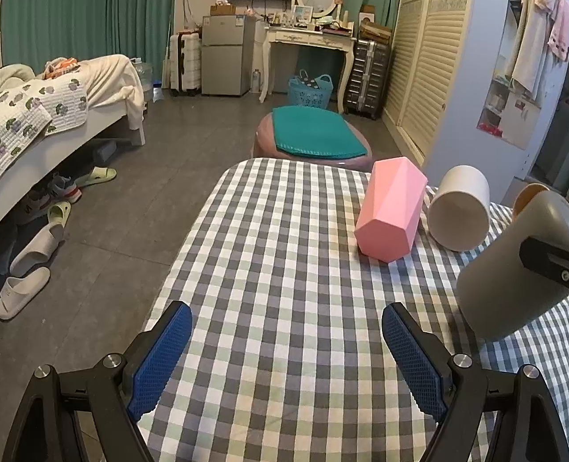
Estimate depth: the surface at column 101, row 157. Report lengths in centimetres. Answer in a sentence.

The distance from the camera to the surface at column 101, row 157 is 126.5 centimetres.

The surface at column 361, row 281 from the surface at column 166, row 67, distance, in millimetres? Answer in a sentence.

Measured in 3D, the distance from the surface at column 361, row 281 to the surface at column 166, row 67 is 3005 millimetres.

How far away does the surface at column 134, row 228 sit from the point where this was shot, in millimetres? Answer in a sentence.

The camera is separated from the surface at column 134, row 228 by 941 millimetres.

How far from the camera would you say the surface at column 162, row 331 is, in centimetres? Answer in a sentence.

The camera is separated from the surface at column 162, row 331 by 8.5 centimetres.

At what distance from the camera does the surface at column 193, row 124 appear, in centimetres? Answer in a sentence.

Looking through the camera, the surface at column 193, row 124 is about 175.0 centimetres away.

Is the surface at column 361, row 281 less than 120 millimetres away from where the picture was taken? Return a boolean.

False

